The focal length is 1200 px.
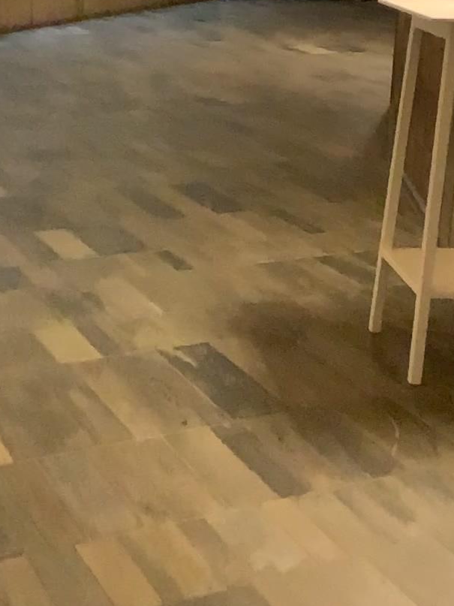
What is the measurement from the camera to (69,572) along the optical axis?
2756 mm

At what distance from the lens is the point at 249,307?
446 cm

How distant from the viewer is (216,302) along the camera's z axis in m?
4.50

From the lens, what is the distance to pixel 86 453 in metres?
3.32

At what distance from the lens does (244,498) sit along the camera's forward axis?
312 centimetres
